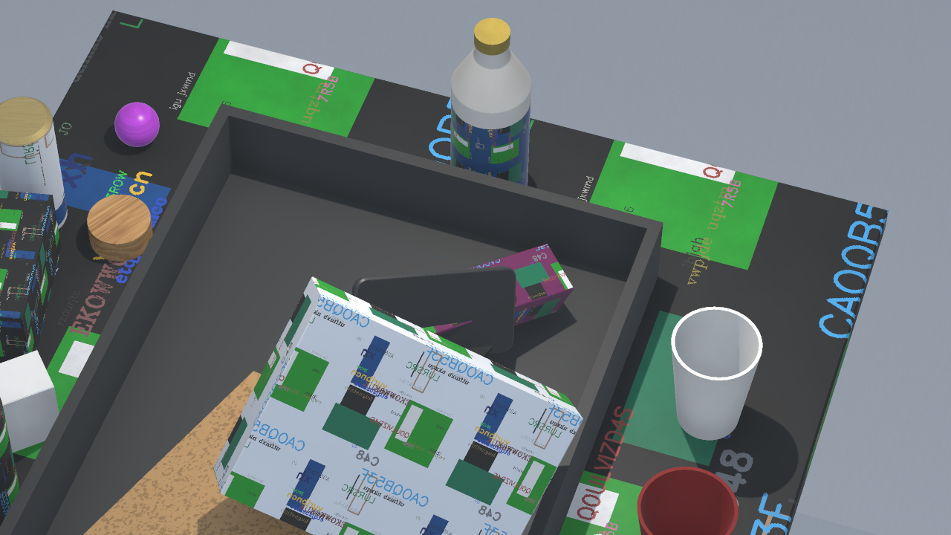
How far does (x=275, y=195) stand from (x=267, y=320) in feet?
0.451

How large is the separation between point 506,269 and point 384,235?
0.556ft

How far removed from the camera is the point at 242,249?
8.286ft

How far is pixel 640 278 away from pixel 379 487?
1.109 feet

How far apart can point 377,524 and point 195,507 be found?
0.503 feet

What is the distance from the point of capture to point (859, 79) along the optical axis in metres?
3.482

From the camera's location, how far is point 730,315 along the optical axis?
236.9 centimetres

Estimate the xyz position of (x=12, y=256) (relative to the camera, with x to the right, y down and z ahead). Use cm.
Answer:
(-38.6, -0.9, 242.8)

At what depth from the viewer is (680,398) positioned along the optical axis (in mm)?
2381

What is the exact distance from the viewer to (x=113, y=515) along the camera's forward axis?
7.493 ft

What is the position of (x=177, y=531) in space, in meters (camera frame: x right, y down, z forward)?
(-0.230, 0.204, 2.251)

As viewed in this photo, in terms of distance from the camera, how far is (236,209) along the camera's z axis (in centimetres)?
255.2

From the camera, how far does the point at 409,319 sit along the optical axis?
7.775 feet

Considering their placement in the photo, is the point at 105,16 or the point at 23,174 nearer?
the point at 23,174

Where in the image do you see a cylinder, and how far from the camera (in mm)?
(119,227), 2511 mm

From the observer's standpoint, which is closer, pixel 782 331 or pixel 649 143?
pixel 782 331

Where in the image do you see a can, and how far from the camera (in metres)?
(30, 151), 2.440 metres

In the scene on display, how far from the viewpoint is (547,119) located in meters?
3.439

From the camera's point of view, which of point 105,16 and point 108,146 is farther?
point 105,16
